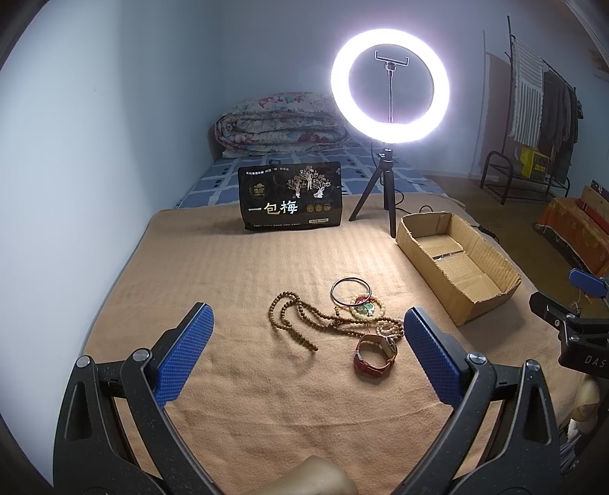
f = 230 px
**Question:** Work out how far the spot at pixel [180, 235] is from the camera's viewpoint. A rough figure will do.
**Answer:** 21 inches.

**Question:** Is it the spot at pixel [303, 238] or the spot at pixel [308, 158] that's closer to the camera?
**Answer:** The spot at pixel [303, 238].

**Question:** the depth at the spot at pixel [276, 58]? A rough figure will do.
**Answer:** 48 inches.

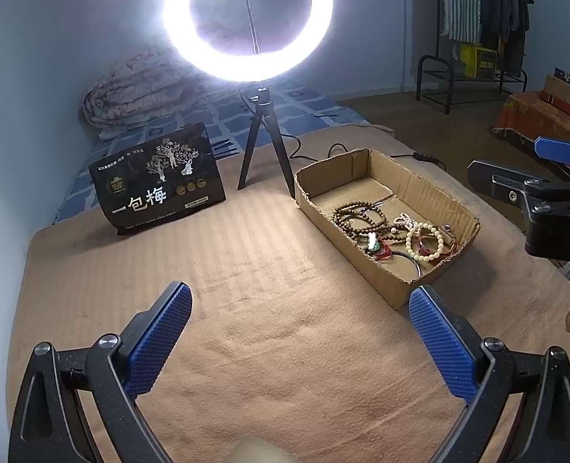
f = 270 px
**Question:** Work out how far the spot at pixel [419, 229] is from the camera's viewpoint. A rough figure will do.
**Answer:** 14 inches.

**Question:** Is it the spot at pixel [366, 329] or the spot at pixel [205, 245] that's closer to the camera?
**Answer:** The spot at pixel [366, 329].

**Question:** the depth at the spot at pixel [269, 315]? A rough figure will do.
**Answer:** 13 inches.

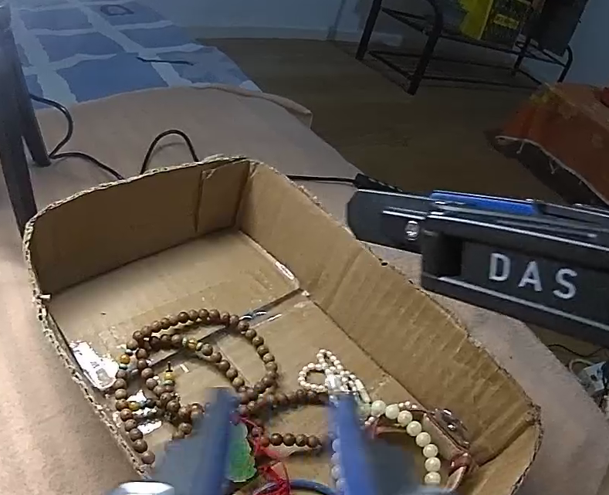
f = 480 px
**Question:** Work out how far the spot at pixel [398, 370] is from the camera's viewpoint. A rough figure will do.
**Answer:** 11 inches.

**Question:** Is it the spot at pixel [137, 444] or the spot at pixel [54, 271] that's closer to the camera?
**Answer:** The spot at pixel [137, 444].

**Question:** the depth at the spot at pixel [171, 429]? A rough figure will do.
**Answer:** 9 inches.

